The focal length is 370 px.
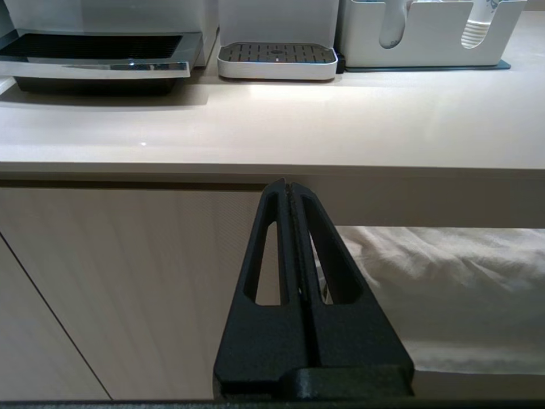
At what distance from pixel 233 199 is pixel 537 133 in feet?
1.319

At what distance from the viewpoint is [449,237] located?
0.767 metres

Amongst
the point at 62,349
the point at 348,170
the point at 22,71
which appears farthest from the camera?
the point at 62,349

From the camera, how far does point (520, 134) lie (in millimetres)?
490

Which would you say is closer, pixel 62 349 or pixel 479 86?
pixel 479 86

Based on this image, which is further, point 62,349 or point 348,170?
point 62,349

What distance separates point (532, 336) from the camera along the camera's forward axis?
0.787 meters

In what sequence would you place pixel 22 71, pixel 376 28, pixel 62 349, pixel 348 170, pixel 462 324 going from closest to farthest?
1. pixel 348 170
2. pixel 22 71
3. pixel 376 28
4. pixel 62 349
5. pixel 462 324

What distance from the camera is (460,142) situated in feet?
1.548

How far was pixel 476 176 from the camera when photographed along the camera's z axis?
17.22 inches

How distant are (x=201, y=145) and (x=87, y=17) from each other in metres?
0.310

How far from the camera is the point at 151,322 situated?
0.631 metres

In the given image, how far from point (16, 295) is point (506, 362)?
3.091 feet

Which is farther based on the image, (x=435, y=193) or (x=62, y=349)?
(x=62, y=349)

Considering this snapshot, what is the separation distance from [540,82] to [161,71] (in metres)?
0.601

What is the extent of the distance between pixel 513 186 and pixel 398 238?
1.101ft

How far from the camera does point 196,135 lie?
1.506ft

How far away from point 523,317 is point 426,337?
0.196 metres

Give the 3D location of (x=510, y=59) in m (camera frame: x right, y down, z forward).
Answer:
(0.435, -0.266, 0.700)

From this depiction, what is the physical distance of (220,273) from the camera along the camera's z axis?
0.540 metres

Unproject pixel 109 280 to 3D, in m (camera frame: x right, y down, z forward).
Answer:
(-0.246, 0.114, 0.546)

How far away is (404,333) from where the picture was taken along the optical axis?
796mm

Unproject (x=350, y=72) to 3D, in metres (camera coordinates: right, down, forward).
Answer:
(0.128, -0.218, 0.625)
